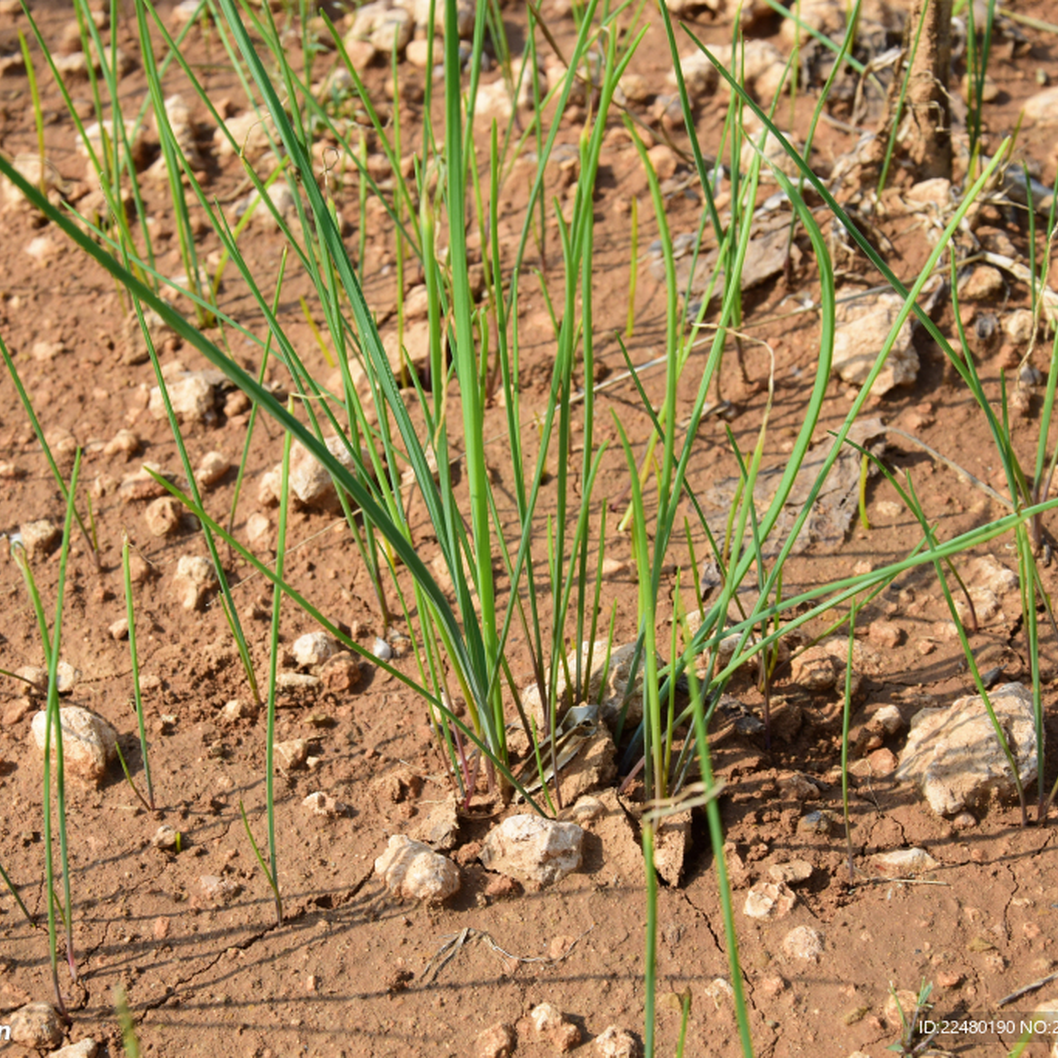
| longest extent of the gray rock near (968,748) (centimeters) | 5.0 |
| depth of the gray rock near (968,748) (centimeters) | 51.7 |
